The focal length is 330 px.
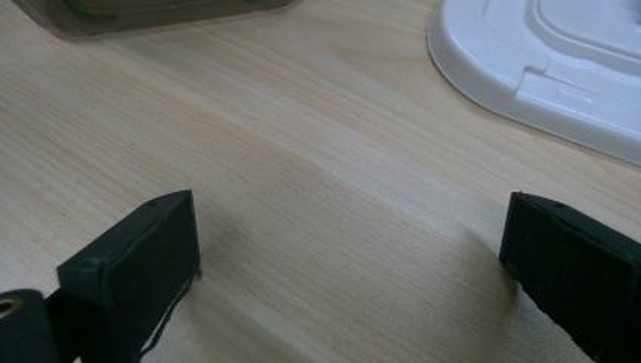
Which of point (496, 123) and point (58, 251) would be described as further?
point (496, 123)

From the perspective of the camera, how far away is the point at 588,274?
6.1 centimetres

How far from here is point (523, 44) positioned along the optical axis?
5.16 inches

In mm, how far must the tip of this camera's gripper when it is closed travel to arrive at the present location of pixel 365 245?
19

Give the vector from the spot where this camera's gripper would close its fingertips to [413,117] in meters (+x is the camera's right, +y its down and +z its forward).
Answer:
(0.026, -0.031, 0.011)

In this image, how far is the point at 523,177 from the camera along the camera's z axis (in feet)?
0.37

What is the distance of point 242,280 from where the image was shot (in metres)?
0.10

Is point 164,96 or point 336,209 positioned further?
point 164,96

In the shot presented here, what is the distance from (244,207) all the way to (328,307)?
0.132 ft

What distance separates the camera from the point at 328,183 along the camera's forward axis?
0.11 metres

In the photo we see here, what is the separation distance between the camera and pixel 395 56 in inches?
5.46

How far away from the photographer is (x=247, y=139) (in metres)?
0.12

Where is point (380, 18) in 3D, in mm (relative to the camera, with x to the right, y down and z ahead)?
(28, -74, 150)

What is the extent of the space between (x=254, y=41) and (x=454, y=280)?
0.12m

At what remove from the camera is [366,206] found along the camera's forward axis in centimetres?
10.6

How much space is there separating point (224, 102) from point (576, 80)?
13.3 cm

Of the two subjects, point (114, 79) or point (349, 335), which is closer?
point (349, 335)

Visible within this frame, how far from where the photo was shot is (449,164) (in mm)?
114

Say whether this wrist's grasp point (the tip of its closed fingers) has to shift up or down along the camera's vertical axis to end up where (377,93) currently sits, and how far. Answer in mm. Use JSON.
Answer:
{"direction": "up", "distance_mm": 41}

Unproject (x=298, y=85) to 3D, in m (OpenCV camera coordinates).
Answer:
(-0.008, -0.038, 0.131)

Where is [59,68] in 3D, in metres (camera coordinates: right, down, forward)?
(-0.107, -0.046, 0.134)

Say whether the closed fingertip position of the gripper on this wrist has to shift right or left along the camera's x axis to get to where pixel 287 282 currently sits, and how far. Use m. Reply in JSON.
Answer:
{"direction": "left", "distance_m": 0.018}

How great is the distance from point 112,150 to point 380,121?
97mm

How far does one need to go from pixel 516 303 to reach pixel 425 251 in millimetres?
28

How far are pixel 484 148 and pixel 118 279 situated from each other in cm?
11.5
